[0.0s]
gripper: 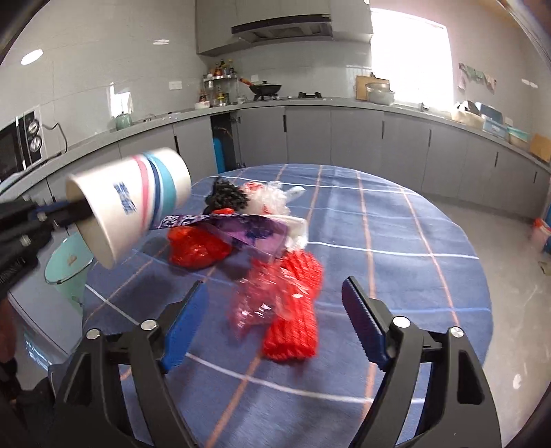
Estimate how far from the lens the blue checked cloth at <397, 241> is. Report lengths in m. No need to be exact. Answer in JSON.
{"result_m": 0.25}

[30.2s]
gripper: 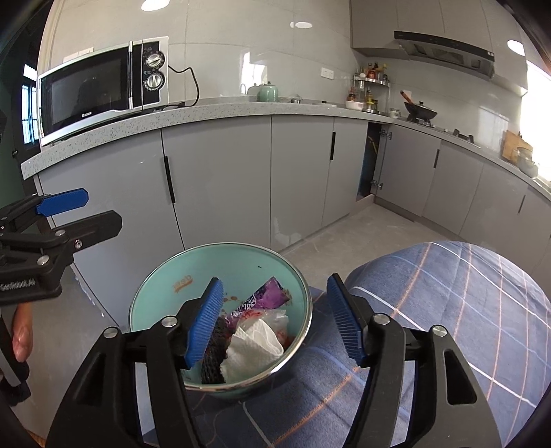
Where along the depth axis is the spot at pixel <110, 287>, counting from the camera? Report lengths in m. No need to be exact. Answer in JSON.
{"result_m": 0.56}

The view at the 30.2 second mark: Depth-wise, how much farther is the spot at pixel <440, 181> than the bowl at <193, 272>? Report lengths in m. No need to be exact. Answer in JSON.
{"result_m": 0.90}

